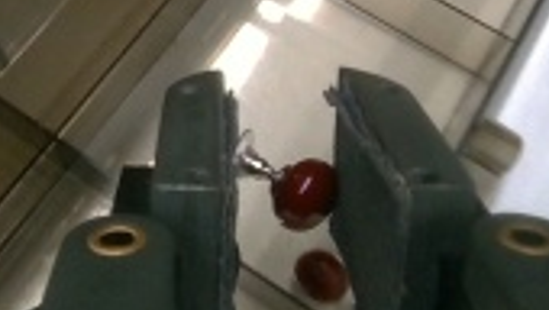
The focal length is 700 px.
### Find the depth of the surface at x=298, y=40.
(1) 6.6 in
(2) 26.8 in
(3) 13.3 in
1

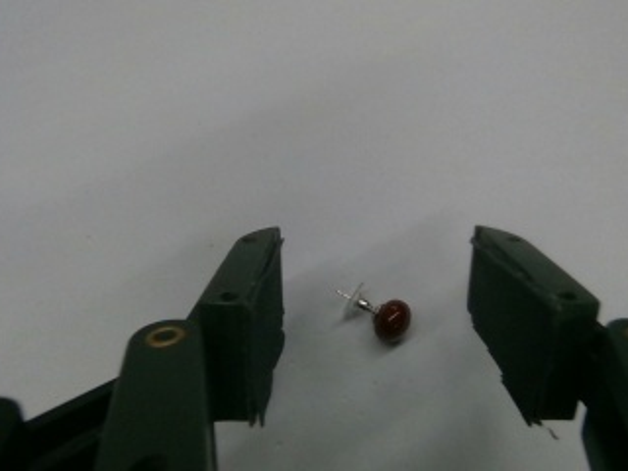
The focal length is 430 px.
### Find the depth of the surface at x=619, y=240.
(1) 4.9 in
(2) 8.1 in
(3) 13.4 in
1

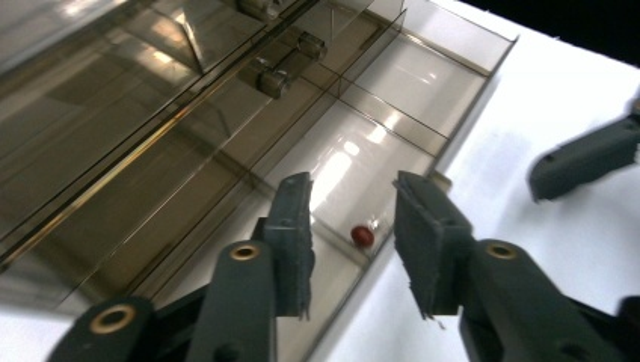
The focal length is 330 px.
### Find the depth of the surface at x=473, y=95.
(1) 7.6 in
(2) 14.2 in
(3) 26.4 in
1

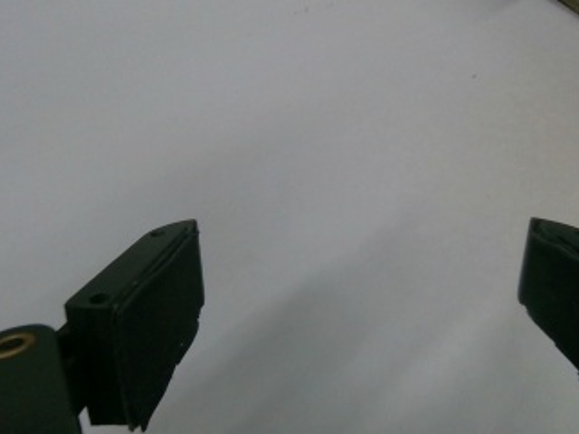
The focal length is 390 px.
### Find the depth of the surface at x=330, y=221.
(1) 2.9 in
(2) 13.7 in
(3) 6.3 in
3

